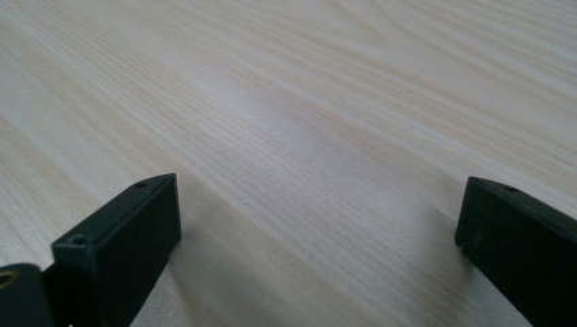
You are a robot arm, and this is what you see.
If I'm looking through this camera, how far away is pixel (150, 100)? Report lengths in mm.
125
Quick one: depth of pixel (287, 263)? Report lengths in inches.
3.7
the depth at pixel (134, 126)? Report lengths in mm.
119
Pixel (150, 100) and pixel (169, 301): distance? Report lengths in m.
0.080
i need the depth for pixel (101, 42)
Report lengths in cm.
14.1
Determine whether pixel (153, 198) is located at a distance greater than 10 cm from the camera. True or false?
False.
